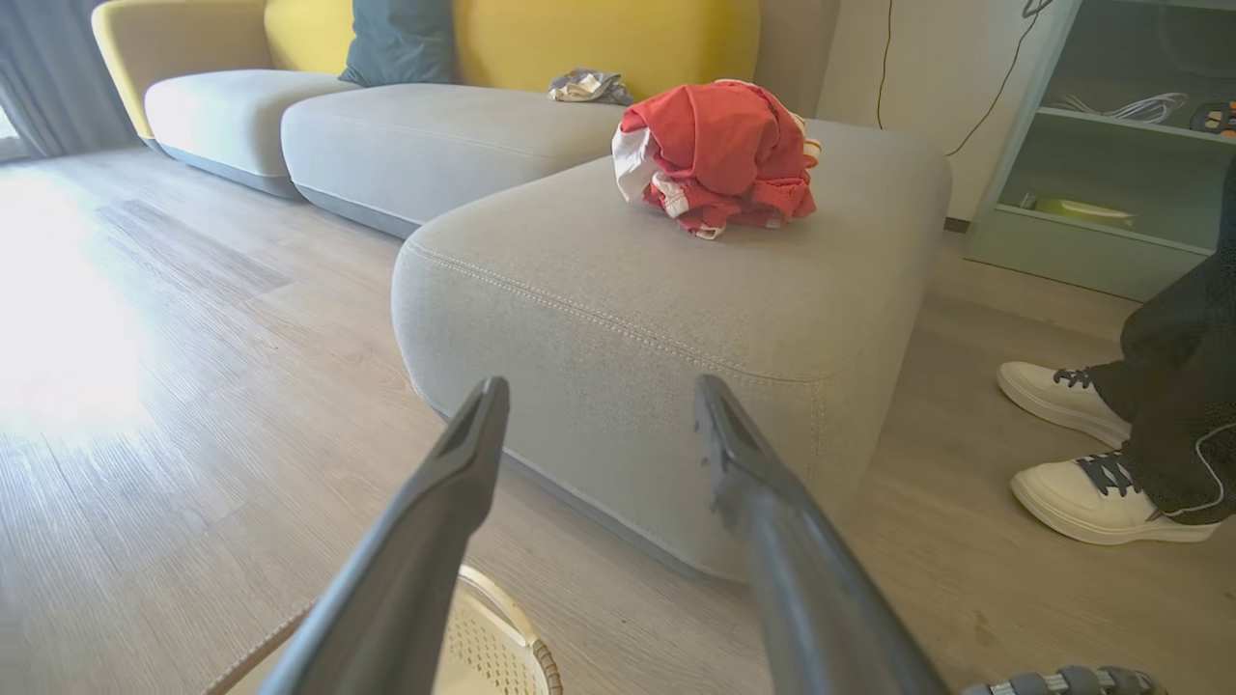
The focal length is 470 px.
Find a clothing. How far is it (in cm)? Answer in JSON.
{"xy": [719, 154], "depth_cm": 45.7}
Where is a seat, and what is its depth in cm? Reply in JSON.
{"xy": [629, 289], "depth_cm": 43.1}
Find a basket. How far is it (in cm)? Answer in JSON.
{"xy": [493, 648], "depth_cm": 41.6}
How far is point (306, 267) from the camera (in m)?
1.191
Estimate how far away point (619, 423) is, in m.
0.429
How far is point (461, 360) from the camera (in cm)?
54.0
